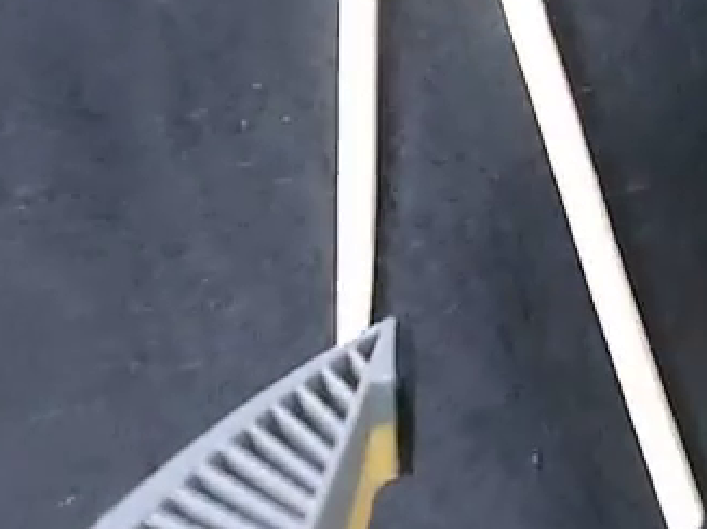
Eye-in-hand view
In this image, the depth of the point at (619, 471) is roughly 14.5 cm.
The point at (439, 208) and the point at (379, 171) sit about 1.1 cm from each other.
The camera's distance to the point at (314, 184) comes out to 15.9 cm.
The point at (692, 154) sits 13.8 cm from the camera.
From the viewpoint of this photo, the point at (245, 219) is 16.4 cm away.
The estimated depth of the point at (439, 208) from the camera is 15.2 cm.
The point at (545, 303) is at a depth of 14.7 cm.
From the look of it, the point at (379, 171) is 15.5 cm from the camera.
